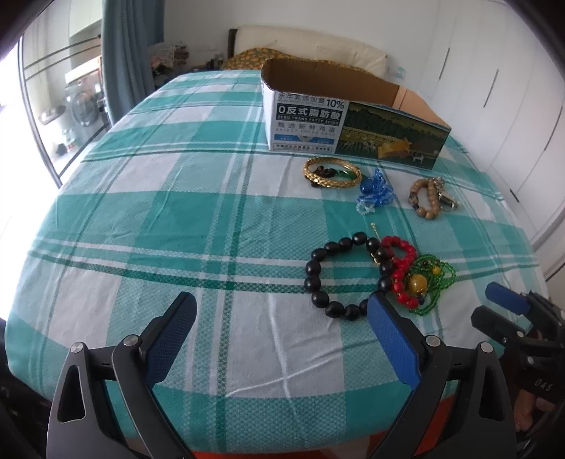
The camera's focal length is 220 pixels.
Operator: Need depth of the point at <334, 348> from the camera. Tell me briefly.
Robot: 0.127 metres.
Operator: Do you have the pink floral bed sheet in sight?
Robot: No.
Operator: Can the camera see the open cardboard box right now?
Robot: Yes.
